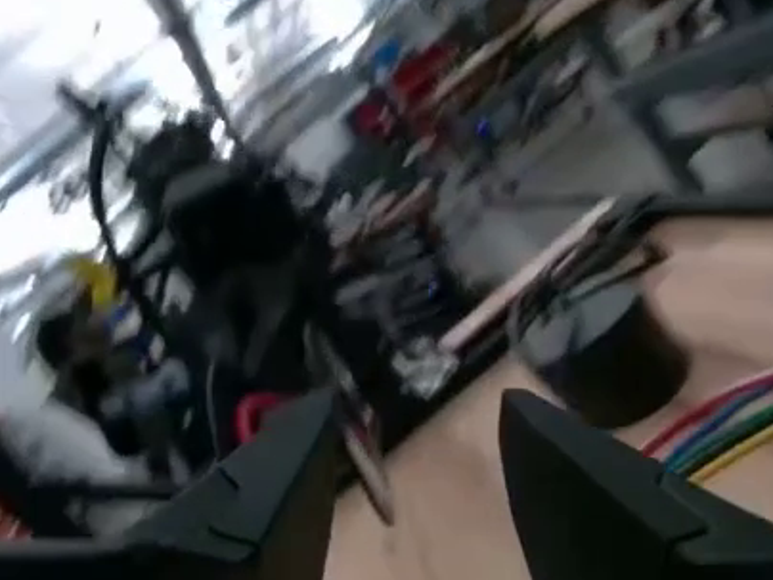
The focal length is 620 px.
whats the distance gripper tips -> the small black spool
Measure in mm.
354 mm

